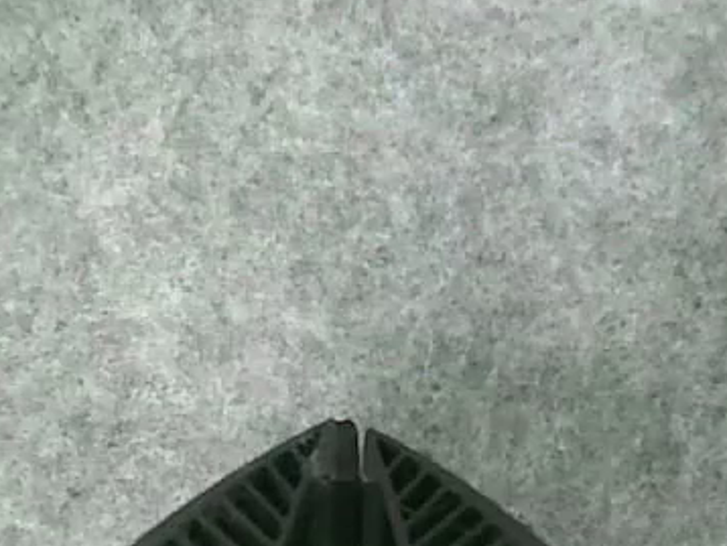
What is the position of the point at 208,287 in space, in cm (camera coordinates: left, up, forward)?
(2.4, -0.2, 14.4)

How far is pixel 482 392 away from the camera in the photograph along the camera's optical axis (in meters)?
0.135

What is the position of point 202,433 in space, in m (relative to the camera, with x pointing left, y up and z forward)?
(0.025, -0.025, 0.141)

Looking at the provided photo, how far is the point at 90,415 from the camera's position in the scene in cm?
14.4

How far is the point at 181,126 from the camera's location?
5.81 inches

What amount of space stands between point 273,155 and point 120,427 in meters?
0.048

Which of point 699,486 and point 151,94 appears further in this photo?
point 151,94

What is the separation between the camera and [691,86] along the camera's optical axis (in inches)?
5.34

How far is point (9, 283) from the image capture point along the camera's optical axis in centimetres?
14.9

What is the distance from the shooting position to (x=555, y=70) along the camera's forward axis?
5.49 inches

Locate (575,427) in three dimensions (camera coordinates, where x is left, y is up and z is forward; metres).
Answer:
(-0.031, -0.023, 0.132)

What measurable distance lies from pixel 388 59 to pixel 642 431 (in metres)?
0.068

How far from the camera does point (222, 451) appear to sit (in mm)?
140

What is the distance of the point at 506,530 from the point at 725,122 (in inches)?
2.82

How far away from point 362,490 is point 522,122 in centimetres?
6.1

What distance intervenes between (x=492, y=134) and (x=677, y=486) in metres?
0.059

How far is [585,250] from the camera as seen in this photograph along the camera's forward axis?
0.444 ft

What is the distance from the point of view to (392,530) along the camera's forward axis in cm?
10.4

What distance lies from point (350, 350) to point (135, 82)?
5.5cm
